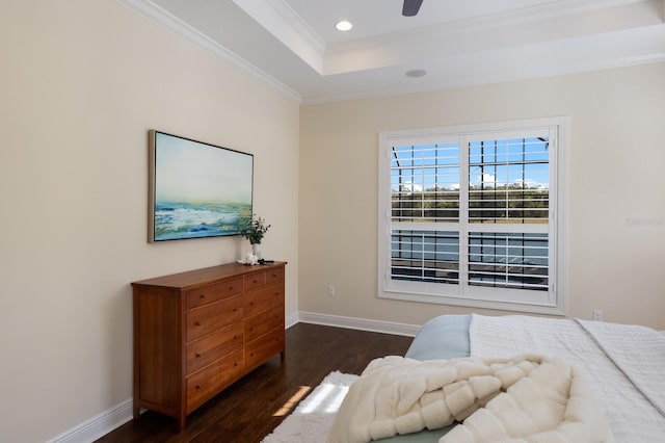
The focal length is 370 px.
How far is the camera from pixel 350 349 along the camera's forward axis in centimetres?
370

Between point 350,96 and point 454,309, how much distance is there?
2734 mm

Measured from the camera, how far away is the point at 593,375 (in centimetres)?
151

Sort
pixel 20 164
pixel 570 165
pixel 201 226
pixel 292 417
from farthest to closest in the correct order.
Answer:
pixel 570 165
pixel 201 226
pixel 292 417
pixel 20 164

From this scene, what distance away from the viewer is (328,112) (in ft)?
14.9

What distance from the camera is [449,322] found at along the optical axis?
2213mm

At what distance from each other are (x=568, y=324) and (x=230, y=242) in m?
2.71

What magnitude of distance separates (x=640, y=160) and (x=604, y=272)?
108 centimetres

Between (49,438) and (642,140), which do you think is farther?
(642,140)

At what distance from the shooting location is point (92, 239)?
88.1 inches

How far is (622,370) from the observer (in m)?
1.53

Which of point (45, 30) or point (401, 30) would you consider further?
point (401, 30)

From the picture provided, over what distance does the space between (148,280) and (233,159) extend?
4.42 feet

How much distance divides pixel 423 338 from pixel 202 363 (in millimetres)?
1455

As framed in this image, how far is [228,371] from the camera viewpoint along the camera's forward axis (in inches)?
106

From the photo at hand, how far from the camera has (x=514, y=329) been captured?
2.06m

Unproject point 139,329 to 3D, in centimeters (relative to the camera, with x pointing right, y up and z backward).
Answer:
(-128, -72, -243)

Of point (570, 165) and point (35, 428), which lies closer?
point (35, 428)

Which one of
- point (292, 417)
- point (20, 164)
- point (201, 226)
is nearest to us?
point (20, 164)

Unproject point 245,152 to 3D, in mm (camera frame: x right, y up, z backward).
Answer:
(-863, 688, -3637)

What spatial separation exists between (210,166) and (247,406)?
1895 millimetres

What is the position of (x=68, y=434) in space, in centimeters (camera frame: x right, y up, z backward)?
(-153, -123, -211)

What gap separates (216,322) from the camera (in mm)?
2568
